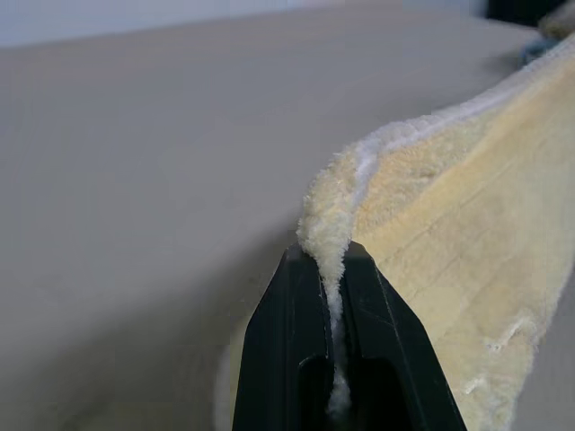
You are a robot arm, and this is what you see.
Which has the lower depth value, the spot at pixel column 101, row 389 or the spot at pixel column 361, row 297? Answer in a sentence.

The spot at pixel column 361, row 297 is nearer.

Which has the lower depth value, the spot at pixel column 317, row 270 or the spot at pixel column 167, row 378? Answer in a sentence.

The spot at pixel column 317, row 270 is nearer.

Which has the lower depth value, the spot at pixel column 311, row 258 or the spot at pixel column 488, row 260? Answer in a sentence.

The spot at pixel column 311, row 258 is nearer.

What's the z-distance of the spot at pixel column 306, row 252 from the camera? Answer in a sentence.

The depth is 0.078 m.

If I drew a straight line from the spot at pixel column 317, row 270 to the spot at pixel column 167, row 378, how long would it be? Answer in a sentence.

The distance is about 0.095 m.

How far is the spot at pixel column 306, row 252 away from the spot at pixel column 361, row 297? Answer in a sentence.

It's about 0.016 m.

